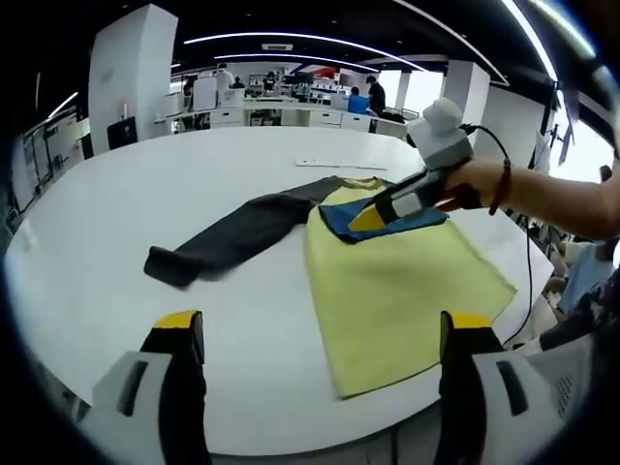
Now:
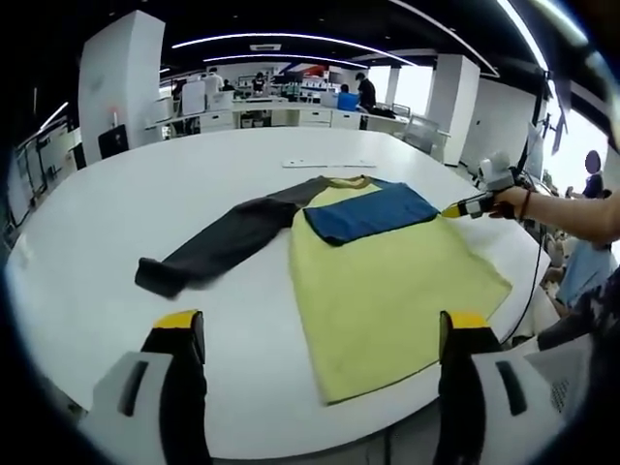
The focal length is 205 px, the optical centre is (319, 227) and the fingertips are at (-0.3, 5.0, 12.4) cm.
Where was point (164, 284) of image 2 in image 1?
[175, 274]
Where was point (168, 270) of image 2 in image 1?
[180, 260]
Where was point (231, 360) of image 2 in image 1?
[242, 353]
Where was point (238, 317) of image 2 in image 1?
[252, 309]
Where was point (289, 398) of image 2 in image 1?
[302, 392]
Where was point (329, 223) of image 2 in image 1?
[344, 221]
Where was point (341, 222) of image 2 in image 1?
[355, 221]
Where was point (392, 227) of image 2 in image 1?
[405, 228]
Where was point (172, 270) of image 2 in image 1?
[185, 260]
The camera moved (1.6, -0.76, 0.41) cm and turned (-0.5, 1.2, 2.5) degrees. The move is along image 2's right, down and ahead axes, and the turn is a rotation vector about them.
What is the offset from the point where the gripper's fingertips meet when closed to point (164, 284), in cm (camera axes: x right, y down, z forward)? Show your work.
Match in image 1: (175, 274)
Lens distortion: too large to triangulate
Depth by eye ≈ 20.7 cm
Right of the camera ≈ -20.7 cm
Down from the camera ≈ 7.7 cm
Offset = (right, down, depth) − fingertips = (-20.7, 7.7, 20.7) − (-0.3, 5.0, 12.4) = (-20.4, 2.7, 8.3) cm
Is that point where the fingertips would close? no
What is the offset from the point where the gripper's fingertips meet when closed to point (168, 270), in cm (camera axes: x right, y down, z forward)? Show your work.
Match in image 1: (180, 260)
Lens distortion: too large to triangulate
Depth by eye ≈ 21.4 cm
Right of the camera ≈ -20.2 cm
Down from the camera ≈ 5.8 cm
Offset = (right, down, depth) − fingertips = (-20.2, 5.8, 21.4) − (-0.3, 5.0, 12.4) = (-19.9, 0.8, 9.0) cm
Is that point where the fingertips would close? no
